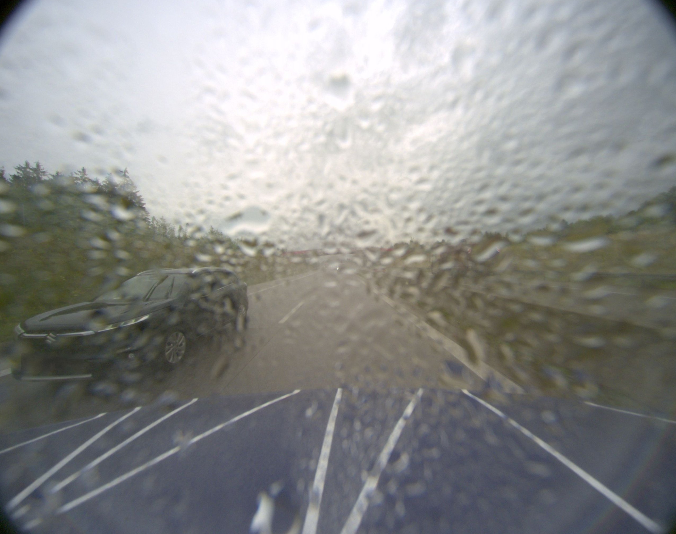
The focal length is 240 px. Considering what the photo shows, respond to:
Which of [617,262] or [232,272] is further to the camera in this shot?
[232,272]

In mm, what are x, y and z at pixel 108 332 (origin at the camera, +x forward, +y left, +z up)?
(3298, 3091, -881)

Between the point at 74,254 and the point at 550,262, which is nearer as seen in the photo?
the point at 74,254

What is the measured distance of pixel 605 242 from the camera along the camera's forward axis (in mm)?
21003

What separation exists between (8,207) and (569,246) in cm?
4427

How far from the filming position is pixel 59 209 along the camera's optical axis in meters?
18.2

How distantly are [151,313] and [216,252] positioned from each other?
33262 millimetres

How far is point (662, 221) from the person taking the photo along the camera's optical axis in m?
20.9

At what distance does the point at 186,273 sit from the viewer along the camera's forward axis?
65.7ft

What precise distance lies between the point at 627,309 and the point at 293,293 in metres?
13.9

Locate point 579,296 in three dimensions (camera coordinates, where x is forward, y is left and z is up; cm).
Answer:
(1035, -1047, -127)

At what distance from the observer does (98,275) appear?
1412 centimetres

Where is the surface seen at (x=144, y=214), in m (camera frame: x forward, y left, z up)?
(63.77, 50.47, 13.81)

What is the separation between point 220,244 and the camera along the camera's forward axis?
127 ft

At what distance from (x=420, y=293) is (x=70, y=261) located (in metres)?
18.8

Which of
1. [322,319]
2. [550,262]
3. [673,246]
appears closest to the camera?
[322,319]

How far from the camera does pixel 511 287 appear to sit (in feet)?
52.6

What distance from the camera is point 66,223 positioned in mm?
18325

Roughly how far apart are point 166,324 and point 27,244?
17082mm

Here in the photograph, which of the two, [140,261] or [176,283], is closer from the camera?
[176,283]

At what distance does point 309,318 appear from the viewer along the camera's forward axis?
7.73 m

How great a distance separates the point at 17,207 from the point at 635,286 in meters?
38.7

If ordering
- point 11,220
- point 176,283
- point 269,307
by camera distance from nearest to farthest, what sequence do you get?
point 176,283 < point 269,307 < point 11,220
